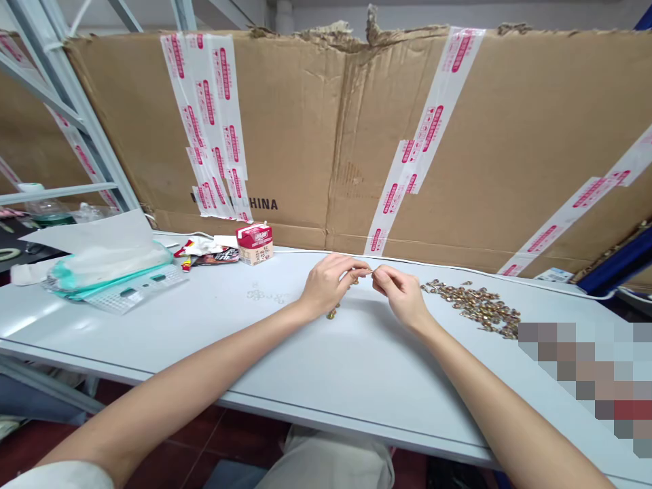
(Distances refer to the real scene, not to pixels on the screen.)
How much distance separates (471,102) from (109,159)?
72.2 centimetres

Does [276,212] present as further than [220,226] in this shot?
No

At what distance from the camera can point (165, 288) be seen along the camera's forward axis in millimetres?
368

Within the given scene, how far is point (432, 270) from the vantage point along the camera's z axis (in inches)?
19.49

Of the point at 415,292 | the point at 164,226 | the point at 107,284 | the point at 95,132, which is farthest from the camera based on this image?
the point at 164,226

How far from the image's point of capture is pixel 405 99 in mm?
336

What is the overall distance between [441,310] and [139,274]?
0.535 meters

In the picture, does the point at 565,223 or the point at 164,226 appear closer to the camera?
the point at 565,223

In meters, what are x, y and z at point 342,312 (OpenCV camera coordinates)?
(0.026, 0.149, 0.352)

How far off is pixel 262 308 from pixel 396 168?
41.4 cm

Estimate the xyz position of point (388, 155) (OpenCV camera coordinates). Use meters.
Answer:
(0.113, -0.218, 0.392)

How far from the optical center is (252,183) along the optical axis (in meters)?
0.464

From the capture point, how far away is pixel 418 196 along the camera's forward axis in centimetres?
43.0

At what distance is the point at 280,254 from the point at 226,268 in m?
0.125

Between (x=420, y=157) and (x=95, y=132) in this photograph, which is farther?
(x=95, y=132)

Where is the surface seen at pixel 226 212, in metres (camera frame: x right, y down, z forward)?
(-0.254, -0.106, 0.529)

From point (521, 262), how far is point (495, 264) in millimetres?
50

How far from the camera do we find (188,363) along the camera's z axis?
216 mm

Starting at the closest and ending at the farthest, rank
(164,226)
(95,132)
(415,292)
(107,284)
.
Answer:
(415,292), (107,284), (95,132), (164,226)

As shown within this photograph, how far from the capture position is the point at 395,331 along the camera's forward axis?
326 mm

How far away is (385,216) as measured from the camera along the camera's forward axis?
1.550 feet

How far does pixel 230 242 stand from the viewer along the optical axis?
0.517 m

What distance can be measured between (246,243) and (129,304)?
21.7 centimetres
